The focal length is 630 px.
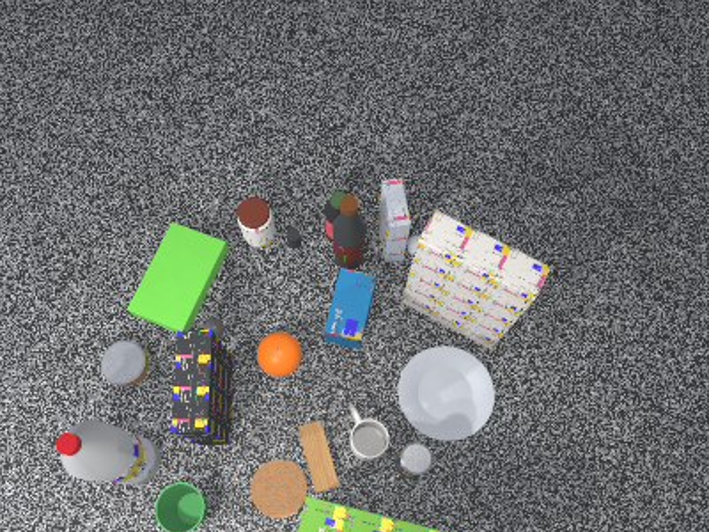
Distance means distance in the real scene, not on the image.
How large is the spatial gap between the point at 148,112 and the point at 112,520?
33.68 inches

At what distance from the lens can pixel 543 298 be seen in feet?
4.08

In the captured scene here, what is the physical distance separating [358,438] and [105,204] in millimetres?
716

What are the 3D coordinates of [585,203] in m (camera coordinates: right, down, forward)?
(0.465, -0.124, 1.320)

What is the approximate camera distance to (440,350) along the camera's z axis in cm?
118.8

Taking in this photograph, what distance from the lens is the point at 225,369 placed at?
3.626 feet

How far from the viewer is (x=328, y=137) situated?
137.2 centimetres

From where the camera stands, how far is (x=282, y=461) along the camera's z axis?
3.663 feet

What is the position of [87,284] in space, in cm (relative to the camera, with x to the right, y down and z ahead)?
(-54.0, 3.8, 124.3)

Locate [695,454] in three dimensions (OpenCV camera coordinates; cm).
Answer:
(60.4, 33.7, 113.8)

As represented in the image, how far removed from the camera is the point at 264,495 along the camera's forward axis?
1.09 metres

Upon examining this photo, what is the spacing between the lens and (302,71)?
1.43m

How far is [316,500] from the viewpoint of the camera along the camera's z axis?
2.708 feet

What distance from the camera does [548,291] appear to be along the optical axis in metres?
1.25

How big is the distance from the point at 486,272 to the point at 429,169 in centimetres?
45.6
